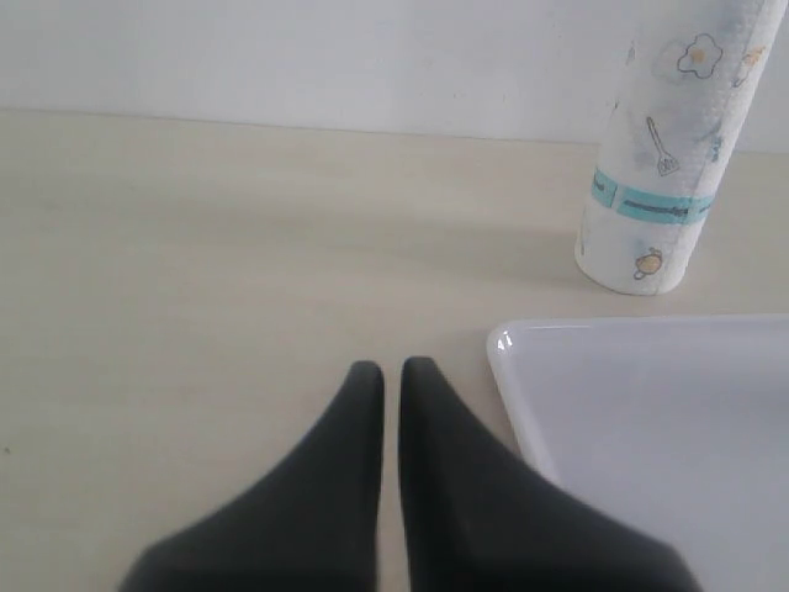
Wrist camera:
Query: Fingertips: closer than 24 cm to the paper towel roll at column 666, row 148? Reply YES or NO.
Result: NO
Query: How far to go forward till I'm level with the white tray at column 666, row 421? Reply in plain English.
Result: Along the gripper's pointing direction, the white tray at column 666, row 421 lies ahead of the fingertips by 0.18 m.
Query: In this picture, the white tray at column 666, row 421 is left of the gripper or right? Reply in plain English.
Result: The side of the gripper that the white tray at column 666, row 421 is on is the right.
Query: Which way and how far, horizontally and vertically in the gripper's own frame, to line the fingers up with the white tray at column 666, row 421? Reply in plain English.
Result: Aligning the claw with the white tray at column 666, row 421 in the gripper's own frame takes 0.15 m right and 0.12 m down.
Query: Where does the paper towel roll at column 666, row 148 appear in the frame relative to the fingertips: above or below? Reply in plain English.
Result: In the frame, the paper towel roll at column 666, row 148 is above the fingertips.
